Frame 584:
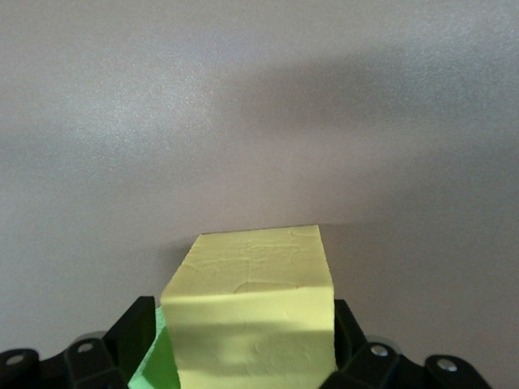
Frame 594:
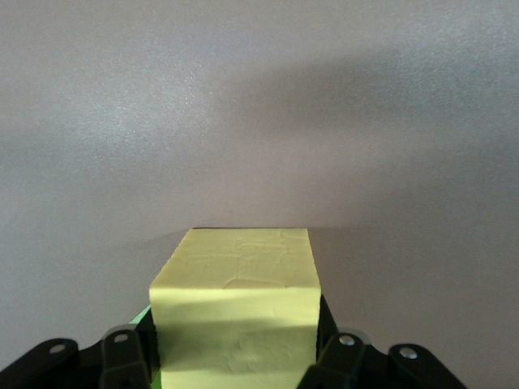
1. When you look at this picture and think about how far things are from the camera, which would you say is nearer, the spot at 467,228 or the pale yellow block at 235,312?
the pale yellow block at 235,312
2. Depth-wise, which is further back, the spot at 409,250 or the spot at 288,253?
the spot at 409,250
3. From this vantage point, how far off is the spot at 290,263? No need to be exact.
13 centimetres
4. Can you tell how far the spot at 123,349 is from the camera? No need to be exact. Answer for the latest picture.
10 centimetres
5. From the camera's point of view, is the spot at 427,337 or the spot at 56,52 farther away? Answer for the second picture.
the spot at 427,337
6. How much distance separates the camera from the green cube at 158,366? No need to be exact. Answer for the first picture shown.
14 centimetres
